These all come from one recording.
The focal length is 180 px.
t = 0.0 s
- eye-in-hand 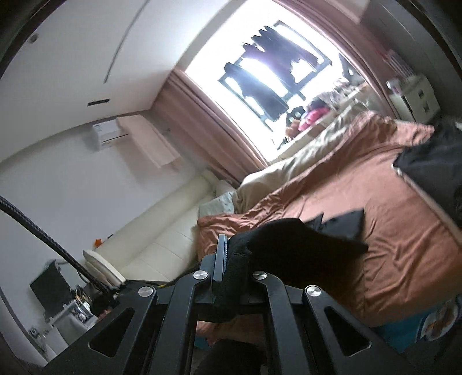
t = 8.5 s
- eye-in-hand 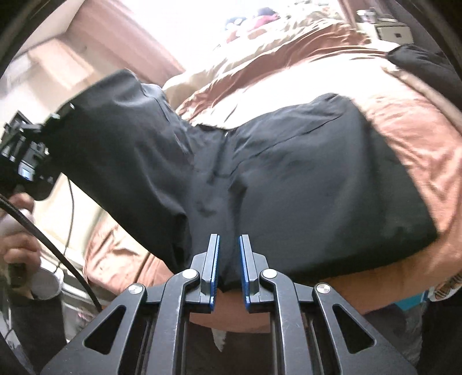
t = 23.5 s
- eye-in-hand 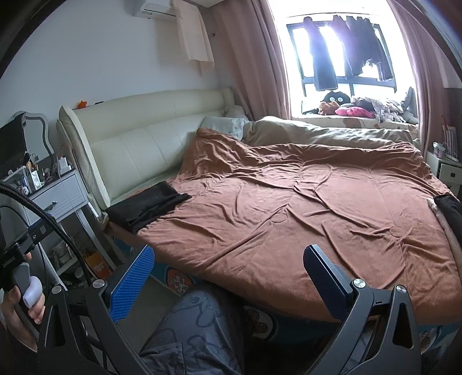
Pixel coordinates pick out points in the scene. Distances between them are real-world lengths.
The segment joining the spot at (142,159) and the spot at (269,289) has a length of 106.4 centimetres.
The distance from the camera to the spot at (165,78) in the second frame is 146.0 centimetres.
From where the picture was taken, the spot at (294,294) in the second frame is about 6.6 centimetres away.
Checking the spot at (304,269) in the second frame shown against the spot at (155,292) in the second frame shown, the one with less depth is the spot at (155,292) in the second frame shown.
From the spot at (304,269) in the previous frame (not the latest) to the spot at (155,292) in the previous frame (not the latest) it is 11.7 centimetres.
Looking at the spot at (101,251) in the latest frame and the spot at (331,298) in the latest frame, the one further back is the spot at (101,251) in the latest frame.
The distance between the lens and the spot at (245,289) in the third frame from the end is 7.4 centimetres.
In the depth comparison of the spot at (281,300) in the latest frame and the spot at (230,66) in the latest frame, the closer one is the spot at (281,300) in the latest frame.
